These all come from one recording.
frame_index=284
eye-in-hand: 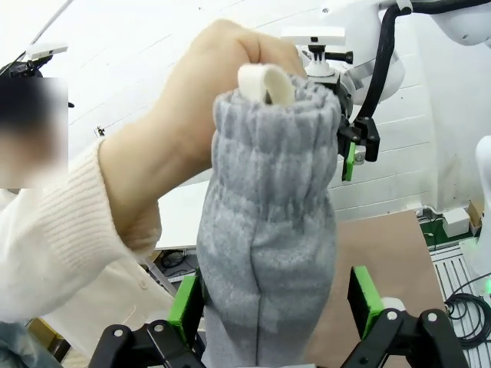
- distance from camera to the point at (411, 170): 164.6 centimeters
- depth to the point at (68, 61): 182.1 centimeters
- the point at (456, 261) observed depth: 69.3 centimeters
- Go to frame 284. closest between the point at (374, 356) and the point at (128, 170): The point at (374, 356)
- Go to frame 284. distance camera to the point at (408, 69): 133.7 centimeters
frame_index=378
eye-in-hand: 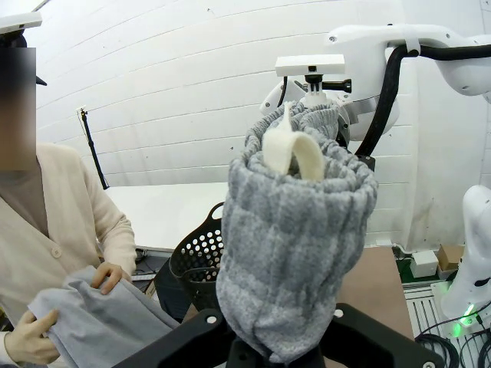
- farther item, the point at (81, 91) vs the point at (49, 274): The point at (81, 91)
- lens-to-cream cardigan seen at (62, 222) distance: 47.2 centimeters
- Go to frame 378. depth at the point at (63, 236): 46.8 centimeters
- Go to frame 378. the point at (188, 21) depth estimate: 154.2 centimeters
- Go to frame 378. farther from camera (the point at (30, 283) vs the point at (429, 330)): The point at (429, 330)
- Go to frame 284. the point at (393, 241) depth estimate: 71.7 centimeters
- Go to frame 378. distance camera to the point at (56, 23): 162.9 centimeters
